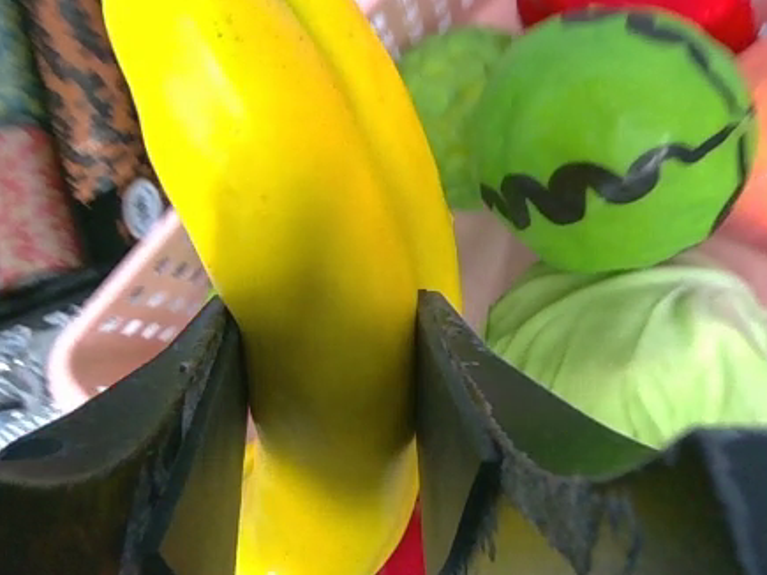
Query: Suppose the green round fruit at (610, 126) and the bumpy green fruit at (450, 64) swapped positions. From the camera's view, which side of the bumpy green fruit at (450, 64) would the green round fruit at (610, 126) sit on, left or right?
Result: Left.
Query: Which way would a fan aimed from the bumpy green fruit at (450, 64) at the green round fruit at (610, 126) push the air, right or left as seen by the camera?
Result: Right.
